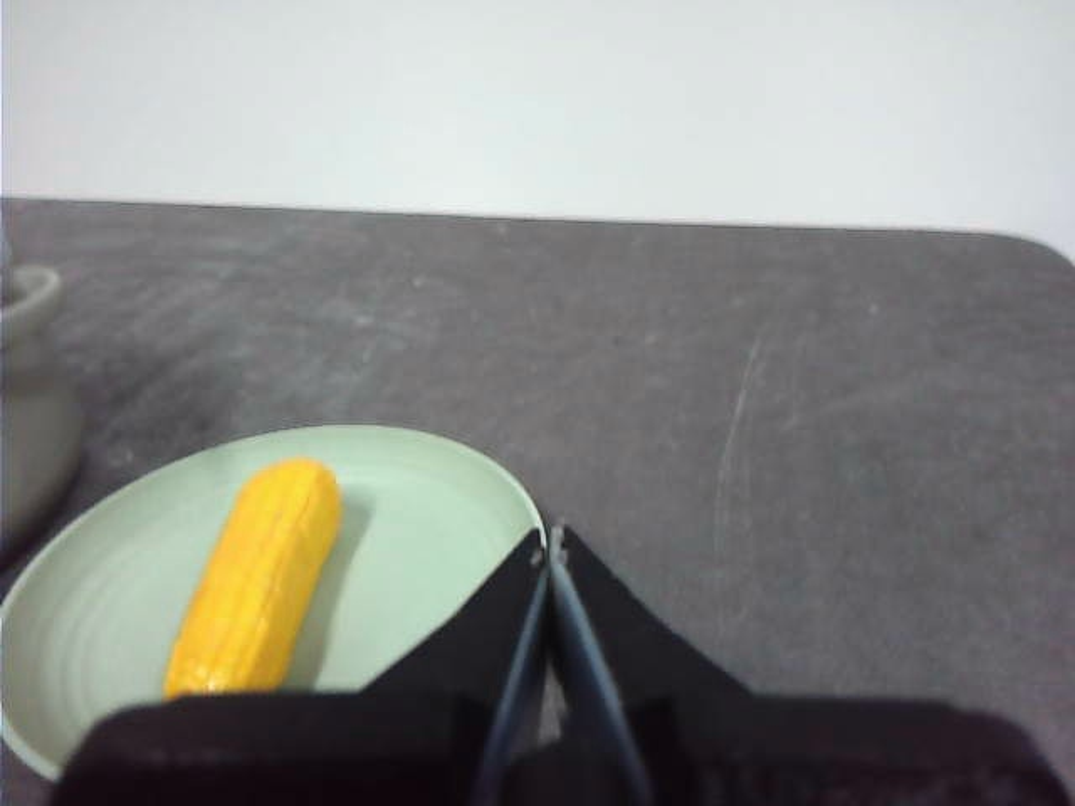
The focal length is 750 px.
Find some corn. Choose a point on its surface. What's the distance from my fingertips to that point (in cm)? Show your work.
Where the fingertips would meet: pixel (550, 546), depth ≈ 13.4 cm
Corn: pixel (257, 578), depth ≈ 27.1 cm
Forward = object depth − fingertip depth = 27.1 − 13.4 = 13.7 cm
Right of the fingertips ≈ -10.4 cm
Down from the fingertips ≈ 3.8 cm
Straight-line distance = √(forward² + right² + down²) = √(13.7² + (-10.4)² + 3.8²) = 17.6 cm
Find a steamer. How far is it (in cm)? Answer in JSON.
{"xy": [32, 395], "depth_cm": 31.3}
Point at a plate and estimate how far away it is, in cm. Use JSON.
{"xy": [435, 504], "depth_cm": 35.7}
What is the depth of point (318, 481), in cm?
32.6
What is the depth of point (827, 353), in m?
0.51
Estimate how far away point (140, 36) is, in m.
0.76
